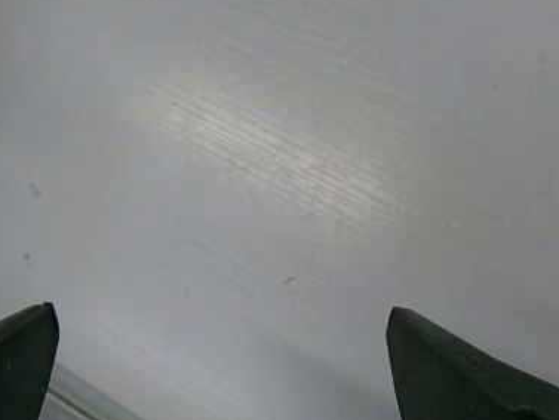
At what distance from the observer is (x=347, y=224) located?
0.971ft

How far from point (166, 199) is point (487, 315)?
0.17 metres

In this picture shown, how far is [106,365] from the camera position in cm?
32.2

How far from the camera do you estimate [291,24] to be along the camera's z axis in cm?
31.1

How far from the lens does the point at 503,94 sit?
28.5cm

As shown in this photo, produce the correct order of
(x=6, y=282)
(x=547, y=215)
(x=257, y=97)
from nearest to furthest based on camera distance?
1. (x=547, y=215)
2. (x=257, y=97)
3. (x=6, y=282)

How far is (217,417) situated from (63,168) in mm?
169

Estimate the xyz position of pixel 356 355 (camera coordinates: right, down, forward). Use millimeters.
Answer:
(38, 73, 290)

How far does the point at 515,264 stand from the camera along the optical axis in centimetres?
27.7

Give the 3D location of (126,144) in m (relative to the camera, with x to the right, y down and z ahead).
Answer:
(-0.087, -0.037, 0.329)

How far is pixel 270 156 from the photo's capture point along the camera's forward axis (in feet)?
1.01

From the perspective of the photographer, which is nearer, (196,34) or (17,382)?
(17,382)

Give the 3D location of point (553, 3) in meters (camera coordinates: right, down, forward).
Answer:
(0.127, -0.095, 0.283)

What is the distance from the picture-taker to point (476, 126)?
0.938ft

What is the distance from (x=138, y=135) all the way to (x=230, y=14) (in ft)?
0.27

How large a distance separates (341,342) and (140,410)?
12.1 cm

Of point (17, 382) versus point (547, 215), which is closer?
point (17, 382)

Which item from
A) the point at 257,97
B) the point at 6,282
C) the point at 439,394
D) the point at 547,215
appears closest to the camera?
the point at 439,394

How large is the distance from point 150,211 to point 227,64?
90 millimetres

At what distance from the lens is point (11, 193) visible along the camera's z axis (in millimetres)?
345

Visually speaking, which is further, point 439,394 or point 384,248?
point 384,248

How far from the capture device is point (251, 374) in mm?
302

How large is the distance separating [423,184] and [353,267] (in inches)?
2.08
